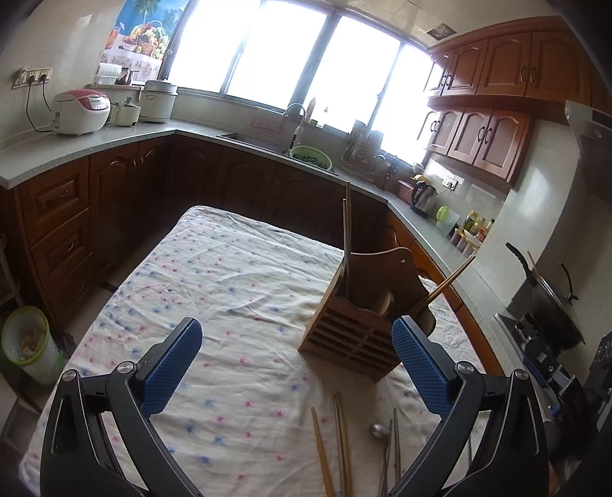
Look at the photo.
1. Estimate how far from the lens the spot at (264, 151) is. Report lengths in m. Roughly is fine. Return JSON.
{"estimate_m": 1.28}
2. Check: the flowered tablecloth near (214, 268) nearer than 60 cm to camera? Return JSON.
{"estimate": true}
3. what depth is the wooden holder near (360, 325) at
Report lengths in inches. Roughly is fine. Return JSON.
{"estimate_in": 11}
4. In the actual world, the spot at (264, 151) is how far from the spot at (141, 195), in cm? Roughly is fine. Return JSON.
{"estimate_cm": 77}
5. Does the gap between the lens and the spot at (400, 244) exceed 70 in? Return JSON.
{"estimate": false}
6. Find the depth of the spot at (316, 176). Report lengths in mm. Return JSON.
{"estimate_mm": 1340}
